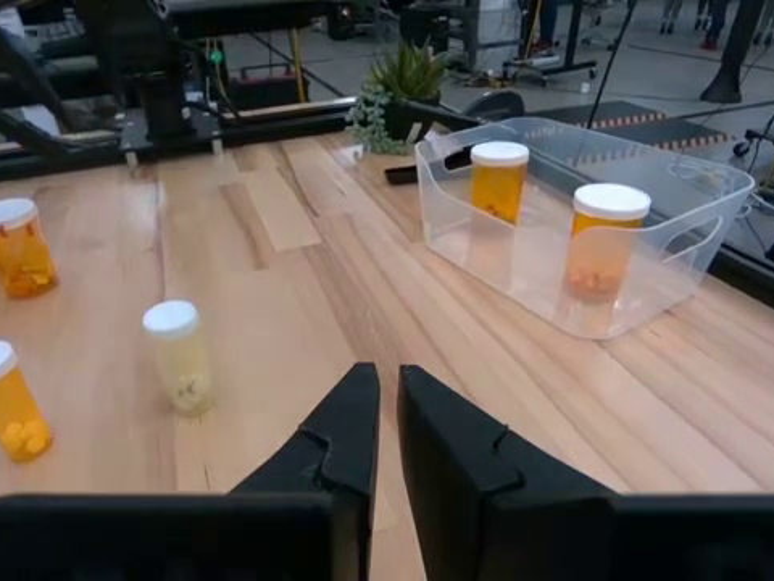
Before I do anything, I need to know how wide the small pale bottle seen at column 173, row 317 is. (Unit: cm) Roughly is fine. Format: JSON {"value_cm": 3}
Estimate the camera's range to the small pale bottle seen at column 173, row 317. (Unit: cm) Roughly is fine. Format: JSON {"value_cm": 27}
